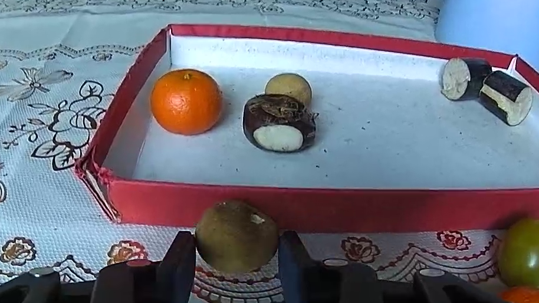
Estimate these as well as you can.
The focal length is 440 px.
Question: Can you see whether the brown round fruit near (237, 236) or the small tan round fruit near (288, 88) is farther from the camera?
Answer: small tan round fruit

Question: I'm wondering whether the brown round fruit near (237, 236) is less wide than 4 cm.
Answer: yes

Question: Guess how far the red tray is from the lens. I need it in cm.
Answer: 18.8

